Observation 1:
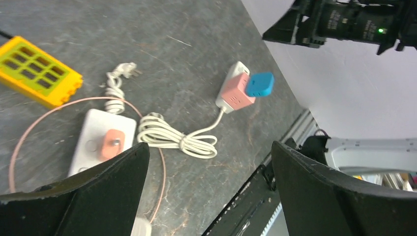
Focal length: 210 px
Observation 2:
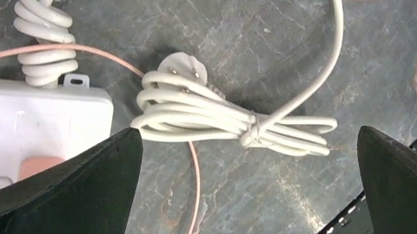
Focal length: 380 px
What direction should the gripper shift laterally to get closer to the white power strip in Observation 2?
left
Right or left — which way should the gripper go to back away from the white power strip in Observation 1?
right
